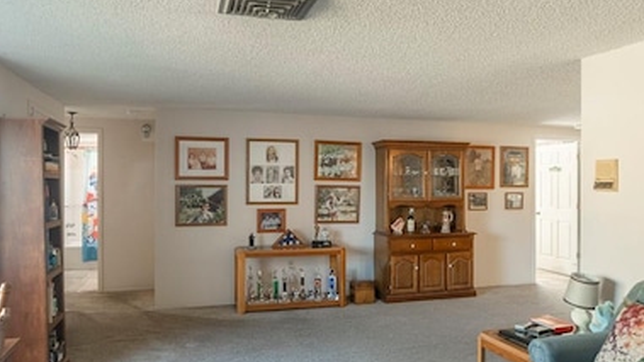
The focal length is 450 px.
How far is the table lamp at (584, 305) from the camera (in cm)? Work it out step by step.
Endpoints: (590, 276), (575, 330)
True size ~ 35.6 cm
Apparent size = sqrt((590 - 575)**2 + (330 - 276)**2) = 56 px
Distance from the camera = focal length * true size / apparent size = 450 * 35.6 / 56 = 286.1 cm
